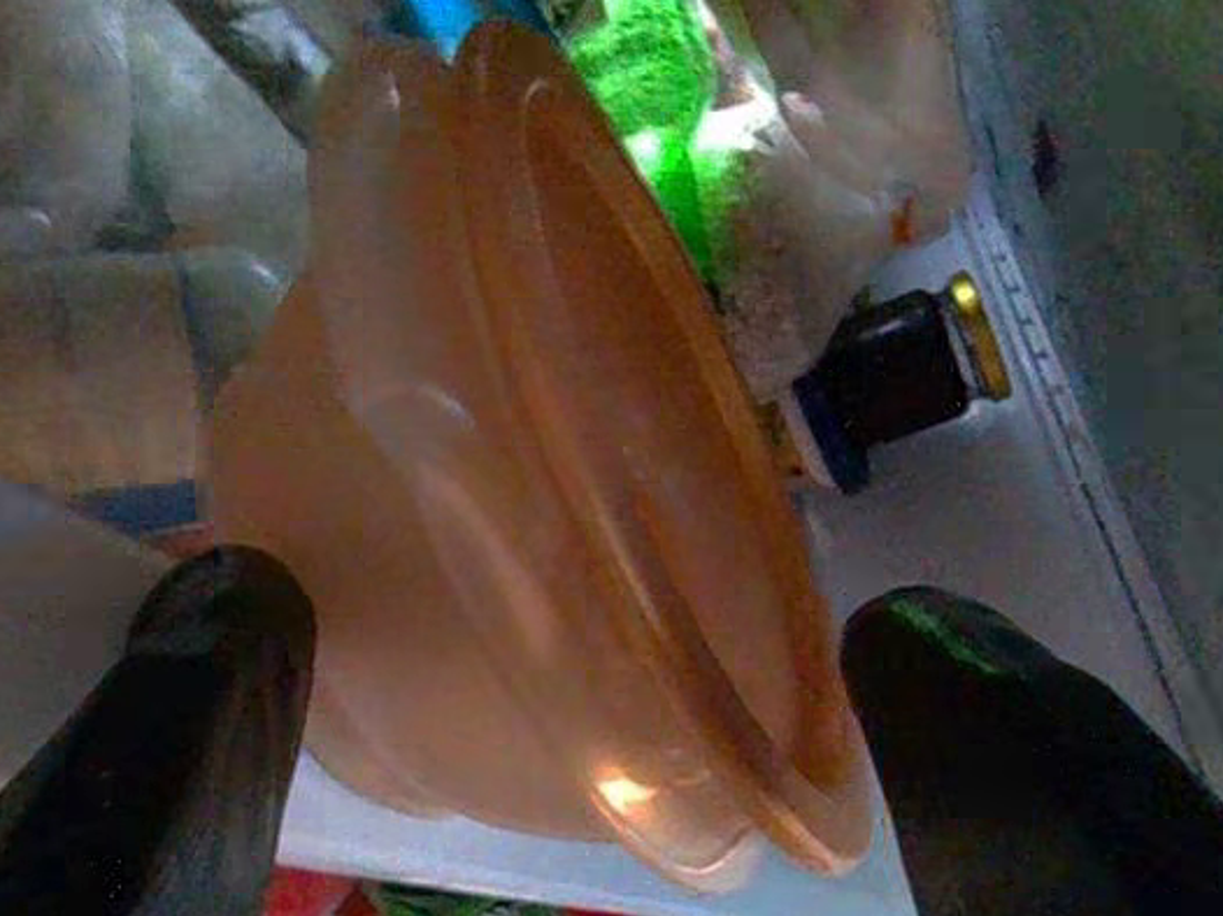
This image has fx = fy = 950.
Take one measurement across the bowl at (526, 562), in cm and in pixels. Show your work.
Physical span ≈ 8.6 cm
Edges: (324, 104), (664, 876)
Apparent span = √((664 − 324)² + (876 − 104)²) = 844 px
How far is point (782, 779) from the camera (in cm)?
10.2
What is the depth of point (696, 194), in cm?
35.7
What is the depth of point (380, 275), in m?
0.082
